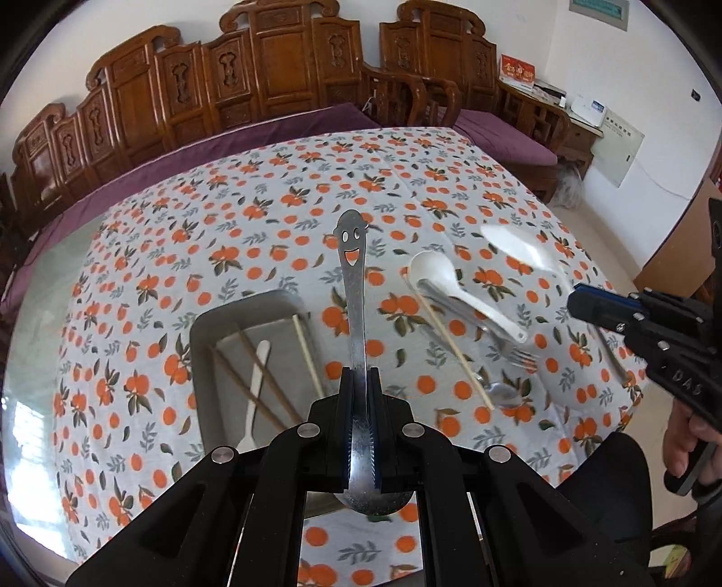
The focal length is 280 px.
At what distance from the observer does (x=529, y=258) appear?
0.487 ft

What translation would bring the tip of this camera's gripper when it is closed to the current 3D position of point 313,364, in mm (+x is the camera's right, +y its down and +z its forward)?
(-49, 25, 152)

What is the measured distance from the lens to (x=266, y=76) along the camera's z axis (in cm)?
84.4

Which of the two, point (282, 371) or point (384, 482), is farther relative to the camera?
point (282, 371)

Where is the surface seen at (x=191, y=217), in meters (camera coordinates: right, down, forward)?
(-0.311, -0.165, 0.423)

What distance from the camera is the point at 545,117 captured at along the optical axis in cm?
89.1

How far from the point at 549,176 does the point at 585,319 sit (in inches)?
50.62

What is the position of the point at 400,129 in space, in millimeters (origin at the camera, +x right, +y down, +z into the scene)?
(107, -478, 634)

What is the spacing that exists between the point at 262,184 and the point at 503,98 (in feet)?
4.886

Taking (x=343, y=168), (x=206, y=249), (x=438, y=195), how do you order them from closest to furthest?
(x=206, y=249) < (x=438, y=195) < (x=343, y=168)

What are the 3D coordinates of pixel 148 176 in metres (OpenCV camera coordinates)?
(-0.837, -0.515, 0.765)

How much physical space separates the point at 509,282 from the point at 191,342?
40.1 cm

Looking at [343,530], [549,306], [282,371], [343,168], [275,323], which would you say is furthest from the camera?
[343,168]

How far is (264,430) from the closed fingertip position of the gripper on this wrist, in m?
0.169

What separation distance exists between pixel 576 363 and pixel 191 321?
0.510m

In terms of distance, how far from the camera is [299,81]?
35.72 inches

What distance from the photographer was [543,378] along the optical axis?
0.904 ft

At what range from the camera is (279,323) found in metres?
0.305

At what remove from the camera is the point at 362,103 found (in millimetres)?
1020

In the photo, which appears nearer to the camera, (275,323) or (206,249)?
(275,323)

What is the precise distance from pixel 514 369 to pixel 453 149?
0.550 meters

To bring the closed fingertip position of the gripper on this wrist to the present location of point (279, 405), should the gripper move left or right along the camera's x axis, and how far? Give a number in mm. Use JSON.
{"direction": "left", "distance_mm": 81}

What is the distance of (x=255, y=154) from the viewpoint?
54.8 cm

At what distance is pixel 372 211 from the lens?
0.422 m

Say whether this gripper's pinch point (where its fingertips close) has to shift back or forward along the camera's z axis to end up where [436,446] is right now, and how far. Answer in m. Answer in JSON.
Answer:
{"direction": "back", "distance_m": 0.059}

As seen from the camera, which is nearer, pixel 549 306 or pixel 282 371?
pixel 282 371

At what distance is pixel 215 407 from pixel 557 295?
1.553 feet
